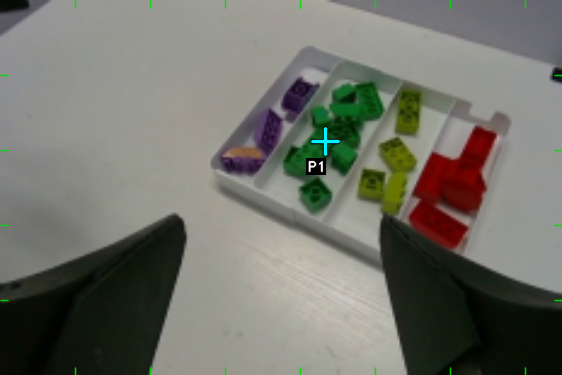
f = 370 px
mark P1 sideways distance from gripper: 42mm right
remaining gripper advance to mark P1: 274mm
